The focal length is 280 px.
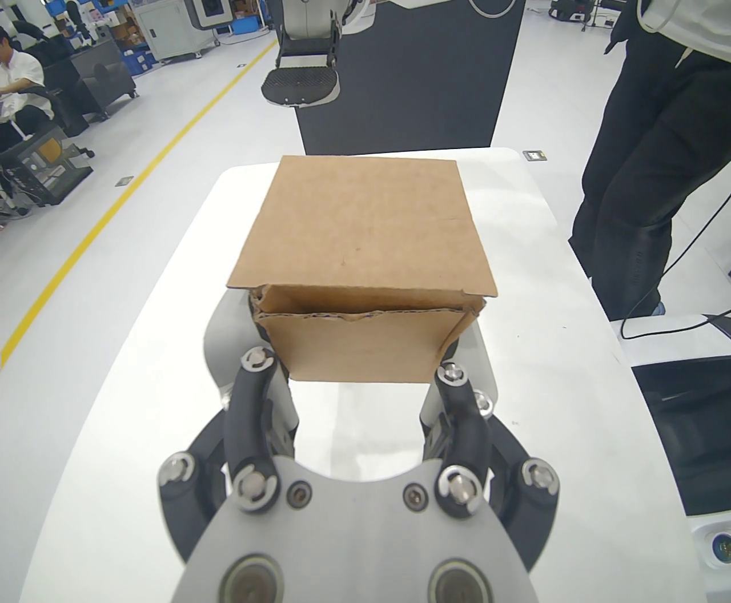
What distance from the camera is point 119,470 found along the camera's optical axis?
261 millimetres

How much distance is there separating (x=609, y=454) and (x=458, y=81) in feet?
3.611

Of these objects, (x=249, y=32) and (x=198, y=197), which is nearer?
(x=198, y=197)

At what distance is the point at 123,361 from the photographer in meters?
0.333

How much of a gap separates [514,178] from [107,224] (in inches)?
91.13

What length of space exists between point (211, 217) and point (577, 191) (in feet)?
6.025

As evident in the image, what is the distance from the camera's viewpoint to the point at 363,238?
92 millimetres

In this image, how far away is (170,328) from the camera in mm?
354

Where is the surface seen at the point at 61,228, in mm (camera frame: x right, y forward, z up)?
(-2060, 1759, 539)

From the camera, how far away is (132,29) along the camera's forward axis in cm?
446.7

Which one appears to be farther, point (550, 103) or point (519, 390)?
point (550, 103)

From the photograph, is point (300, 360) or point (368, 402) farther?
point (368, 402)

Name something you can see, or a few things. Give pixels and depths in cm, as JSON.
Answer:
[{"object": "floor", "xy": [172, 96], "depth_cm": 313.9}]

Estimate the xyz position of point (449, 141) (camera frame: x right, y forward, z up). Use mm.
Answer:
(366, 1050, 641)

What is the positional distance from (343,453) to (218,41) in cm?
721.8

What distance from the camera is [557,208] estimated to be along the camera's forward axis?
4.565 ft

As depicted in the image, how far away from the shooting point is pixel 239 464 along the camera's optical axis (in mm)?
64

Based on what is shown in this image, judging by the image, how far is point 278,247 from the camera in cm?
9.1
